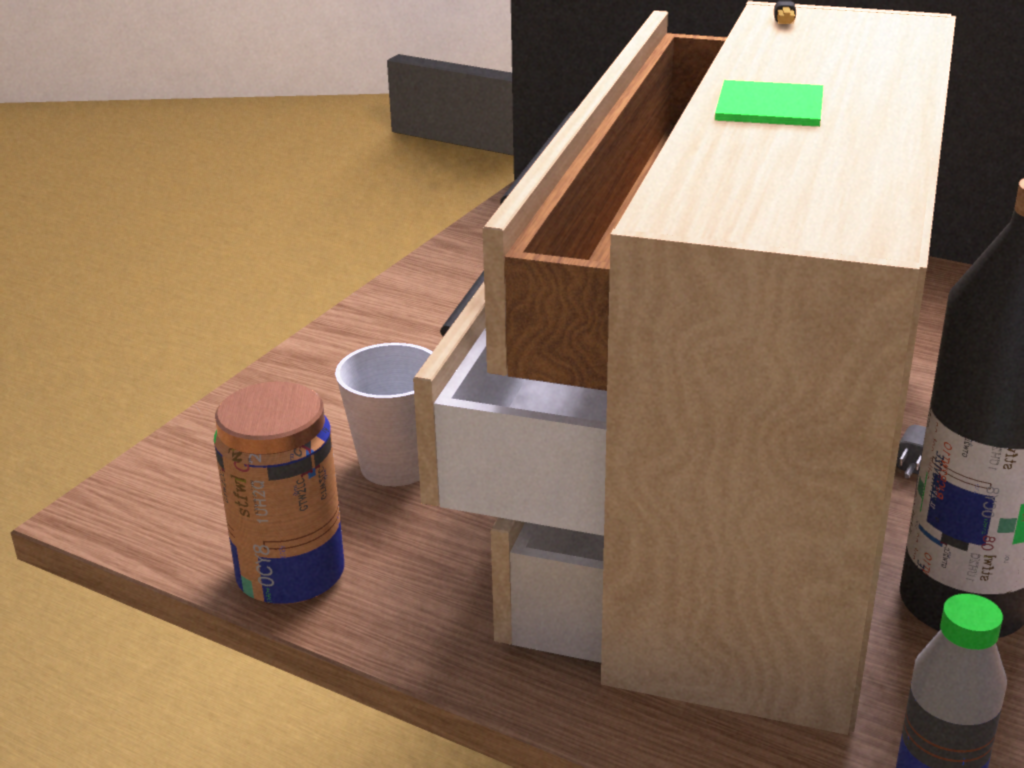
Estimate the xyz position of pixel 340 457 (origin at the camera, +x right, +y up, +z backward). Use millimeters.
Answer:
(-142, -61, -1113)

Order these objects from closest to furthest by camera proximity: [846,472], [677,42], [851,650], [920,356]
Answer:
[846,472] → [851,650] → [677,42] → [920,356]

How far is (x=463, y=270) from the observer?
1407 mm

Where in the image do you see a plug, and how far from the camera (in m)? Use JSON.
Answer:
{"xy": [785, 12], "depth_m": 1.021}

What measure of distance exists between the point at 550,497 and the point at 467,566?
17.8 cm

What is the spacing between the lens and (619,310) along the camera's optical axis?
0.735 m

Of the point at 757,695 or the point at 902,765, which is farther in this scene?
the point at 757,695

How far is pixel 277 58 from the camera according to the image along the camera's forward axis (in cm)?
382.7

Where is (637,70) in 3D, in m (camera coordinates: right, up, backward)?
(0.096, 0.239, -1.025)

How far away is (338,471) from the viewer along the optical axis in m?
1.095

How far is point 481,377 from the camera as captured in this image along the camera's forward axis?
0.882 meters

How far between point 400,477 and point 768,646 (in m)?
0.360

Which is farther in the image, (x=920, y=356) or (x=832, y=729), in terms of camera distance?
(x=920, y=356)

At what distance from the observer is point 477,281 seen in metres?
1.016

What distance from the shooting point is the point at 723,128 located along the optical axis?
0.847 m

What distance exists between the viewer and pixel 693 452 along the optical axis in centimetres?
76.7

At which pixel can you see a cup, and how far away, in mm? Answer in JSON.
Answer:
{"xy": [380, 415], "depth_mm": 1030}

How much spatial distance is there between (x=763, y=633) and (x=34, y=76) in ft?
11.598

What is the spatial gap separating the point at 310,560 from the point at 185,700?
957 millimetres
